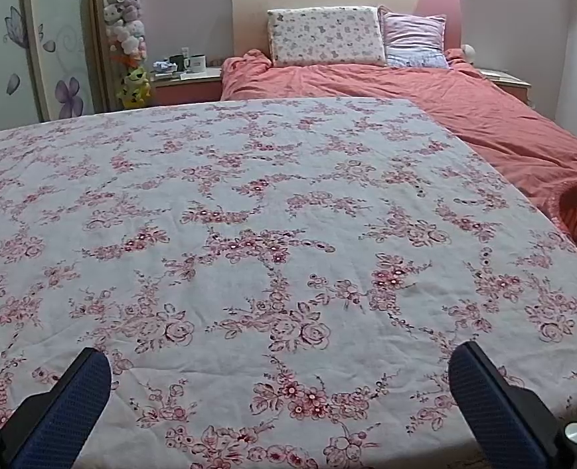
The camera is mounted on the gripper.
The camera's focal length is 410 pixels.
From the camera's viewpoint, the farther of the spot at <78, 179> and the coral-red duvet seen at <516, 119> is the coral-red duvet seen at <516, 119>.
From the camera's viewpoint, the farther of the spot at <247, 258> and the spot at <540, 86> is the spot at <540, 86>.
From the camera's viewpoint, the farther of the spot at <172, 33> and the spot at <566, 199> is the spot at <172, 33>.
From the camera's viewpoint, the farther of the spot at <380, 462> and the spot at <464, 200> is the spot at <464, 200>.
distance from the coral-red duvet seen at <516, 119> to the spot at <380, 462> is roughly 1673 mm
